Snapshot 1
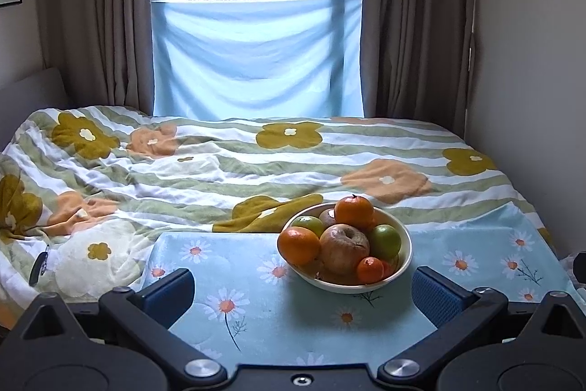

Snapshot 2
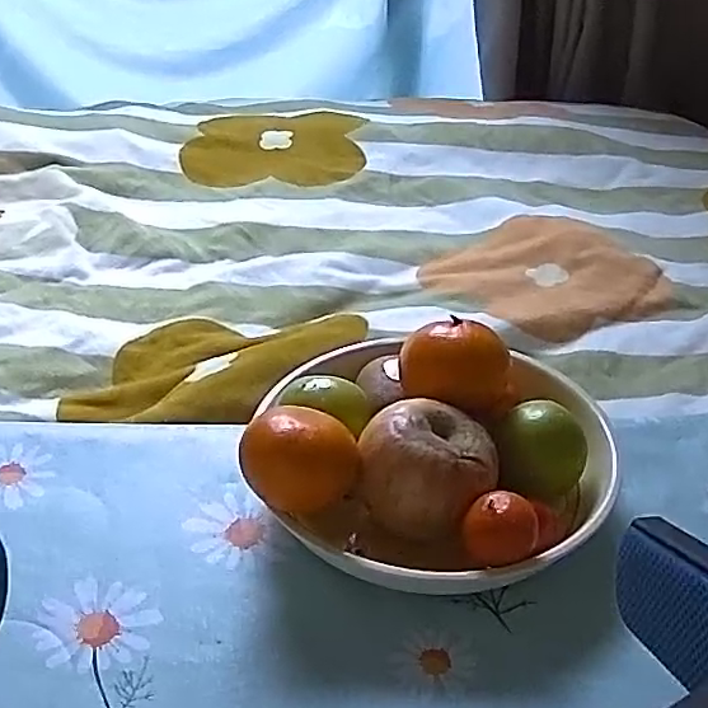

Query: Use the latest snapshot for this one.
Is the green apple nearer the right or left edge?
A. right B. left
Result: A. right
